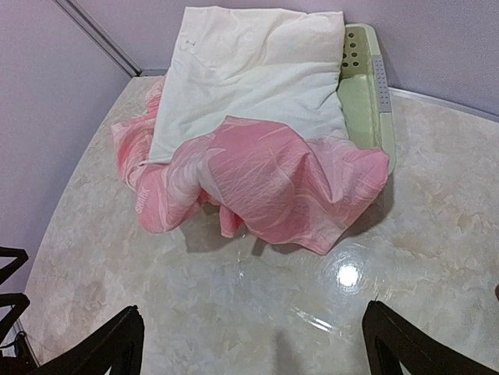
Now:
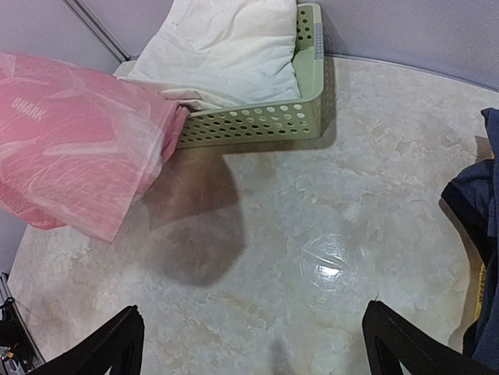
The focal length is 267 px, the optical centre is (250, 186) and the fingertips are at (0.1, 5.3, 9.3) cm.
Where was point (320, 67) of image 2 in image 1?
[389, 126]
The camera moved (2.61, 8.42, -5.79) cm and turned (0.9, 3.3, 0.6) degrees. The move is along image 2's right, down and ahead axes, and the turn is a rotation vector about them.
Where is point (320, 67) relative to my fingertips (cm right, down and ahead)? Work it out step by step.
In image 1: (389, 126)
Lens distortion: too large to triangulate
Depth by eye ~ 26.3 cm
Right of the camera ~ 7.6 cm
Down from the camera ~ -12.9 cm
From the fingertips = (right, down, depth) - fingertips = (7.6, -12.9, 26.3) - (0.1, 5.3, 9.3) = (7.5, -18.2, 17.0) cm
Between the fingers? no
